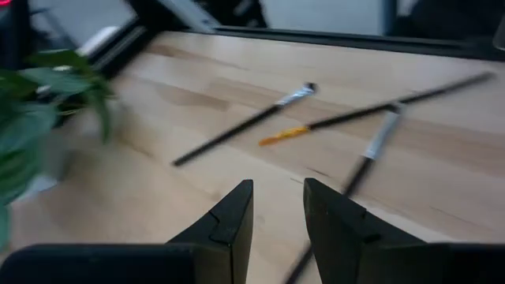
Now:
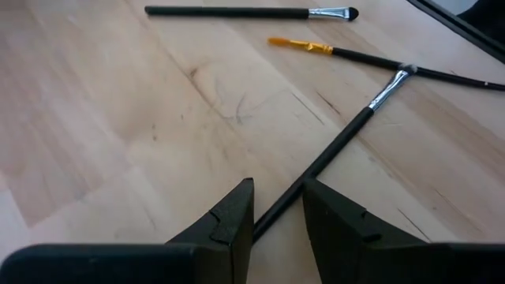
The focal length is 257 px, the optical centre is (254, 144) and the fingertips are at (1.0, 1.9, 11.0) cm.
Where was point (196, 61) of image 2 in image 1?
[217, 184]
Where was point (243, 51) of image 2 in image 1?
[245, 160]
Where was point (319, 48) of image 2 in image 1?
[299, 130]
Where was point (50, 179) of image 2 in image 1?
out of view
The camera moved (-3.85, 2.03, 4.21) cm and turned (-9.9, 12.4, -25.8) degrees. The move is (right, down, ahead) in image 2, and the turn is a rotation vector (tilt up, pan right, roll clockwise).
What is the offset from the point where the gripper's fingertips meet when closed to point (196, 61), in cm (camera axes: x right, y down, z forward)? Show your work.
Match in image 1: (217, 184)
Lens distortion: small
Without the rotation = (217, 184) rotated by (9.9, -12.4, 25.8) degrees = (155, 108)
Parallax in y = 108 − 61 = 47 px
Pixels from centre = 108 − 144 = -36 px
Depth = (focal length × move down − pixels from centre × move ahead) ÷ parallax = (257 × 2.03 − (-36) × 4.21) ÷ 47 = (521.71 − (-151.56)) ÷ 47 = 673.27 ÷ 47 = 14.3 cm
Right of the camera = (x − centre x) × depth ÷ focal length = (196 − 254) × 14.3 ÷ 257 = -3.2 cm
Down from the camera = (y − centre y) × depth ÷ focal length = (61 − 144) × 14.3 ÷ 257 = -4.6 cm
Offset = (right, down, depth) − fingertips = (-3.2, -4.6, 14.3) − (1.0, 1.9, 11.0) = (-4.2, -6.5, 3.3) cm
Is that point where the fingertips would close? no
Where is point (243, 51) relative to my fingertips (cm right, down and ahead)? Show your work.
Match in image 1: (245, 160)
Lens distortion: small
Without the rotation = (245, 160) rotated by (9.9, -12.4, 25.8) degrees = (193, 98)
Parallax in x = 193 − 243 = -50 px
Pixels from centre = 193 − 254 = -61 px
Depth = (focal length × move right − pixels from centre × move ahead) ÷ parallax = (257 × (-3.85) − (-61) × 4.21) ÷ (-50) = (-989.45 − (-256.81)) ÷ (-50) = -732.64 ÷ (-50) = 14.7 cm
Right of the camera = (x − centre x) × depth ÷ focal length = (243 − 254) × 14.7 ÷ 257 = -0.6 cm
Down from the camera = (y − centre y) × depth ÷ focal length = (51 − 144) × 14.7 ÷ 257 = -5.3 cm
Offset = (right, down, depth) − fingertips = (-0.6, -5.3, 14.7) − (1.0, 1.9, 11.0) = (-1.6, -7.2, 3.7) cm
Is that point where the fingertips would close? no
